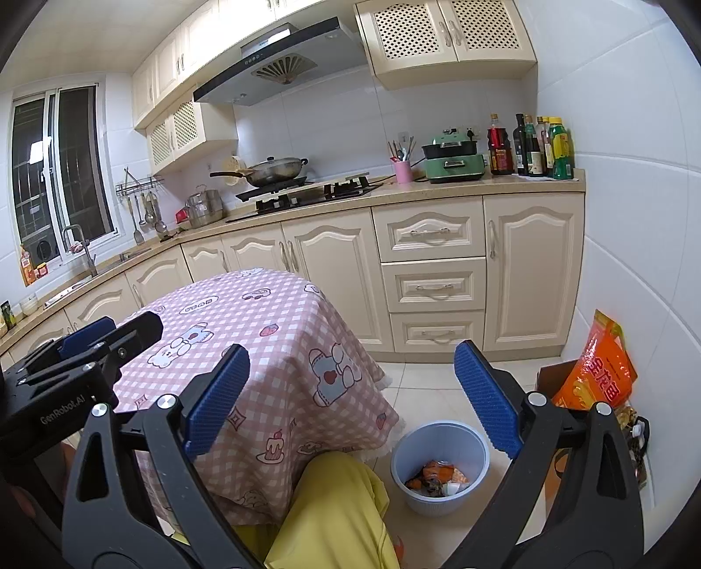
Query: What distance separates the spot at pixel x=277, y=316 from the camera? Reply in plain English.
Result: From where the picture was taken, the spot at pixel x=277, y=316 is about 408 millimeters away.
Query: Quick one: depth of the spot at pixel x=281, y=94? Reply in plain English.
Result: The spot at pixel x=281, y=94 has a depth from the camera of 1425 millimeters.
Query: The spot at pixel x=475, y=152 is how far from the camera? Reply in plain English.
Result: The spot at pixel x=475, y=152 appears at a camera distance of 903 millimeters.
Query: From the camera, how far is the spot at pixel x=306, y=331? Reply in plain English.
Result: In camera coordinates, the spot at pixel x=306, y=331 has a depth of 364 millimeters.
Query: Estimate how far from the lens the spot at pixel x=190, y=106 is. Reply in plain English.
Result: From the lens, the spot at pixel x=190, y=106 is about 1309 millimeters away.
